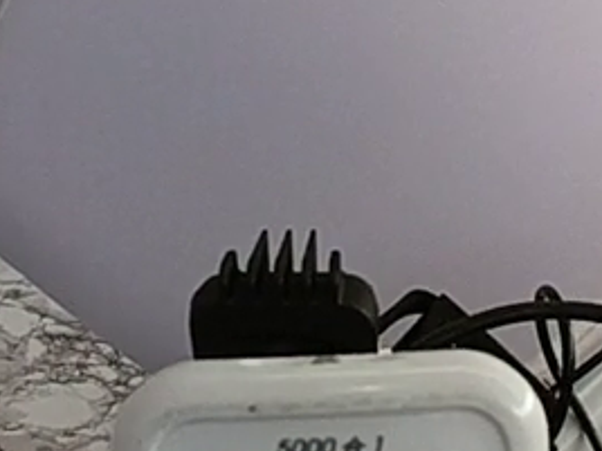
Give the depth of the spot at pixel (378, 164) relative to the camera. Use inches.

Roughly 27.6 in from the viewpoint.

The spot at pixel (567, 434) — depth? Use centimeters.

It's about 29.7 cm away.

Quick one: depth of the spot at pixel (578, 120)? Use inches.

I'd say 25.5 in.

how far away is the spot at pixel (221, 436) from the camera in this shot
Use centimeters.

It's about 8.0 cm away.

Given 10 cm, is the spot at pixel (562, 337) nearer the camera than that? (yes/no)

No.

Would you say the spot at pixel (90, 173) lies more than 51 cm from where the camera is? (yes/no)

Yes.

